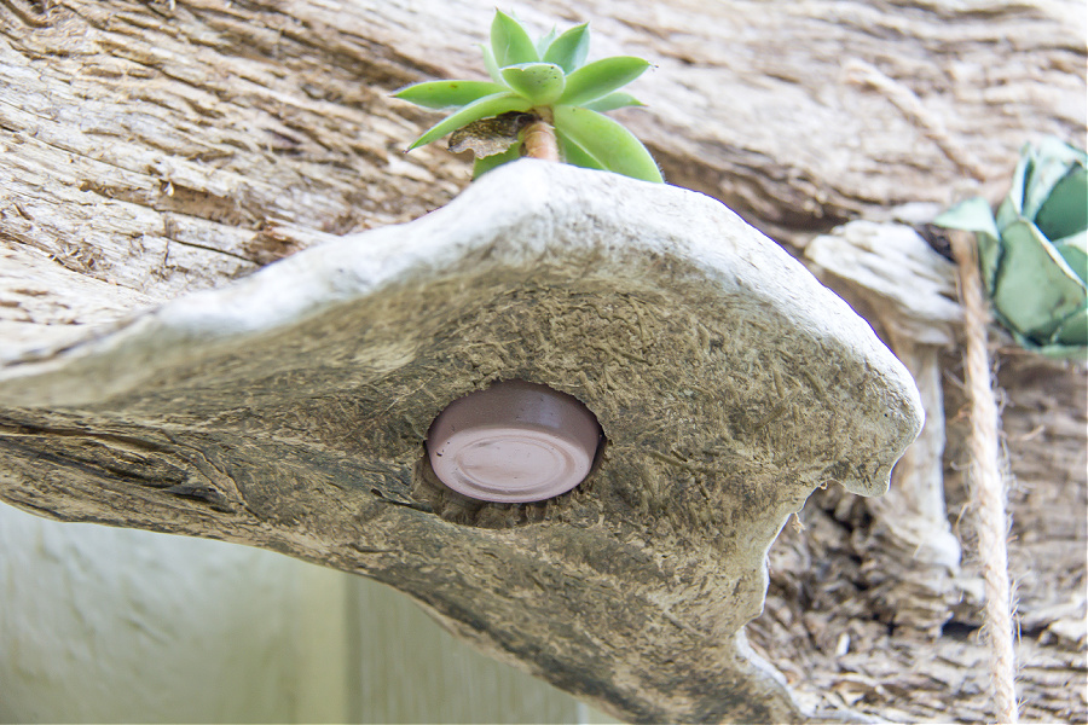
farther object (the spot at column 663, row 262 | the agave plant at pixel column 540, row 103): The agave plant at pixel column 540, row 103.
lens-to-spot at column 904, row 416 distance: 24.3 cm.
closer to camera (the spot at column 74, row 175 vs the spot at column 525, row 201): The spot at column 525, row 201.
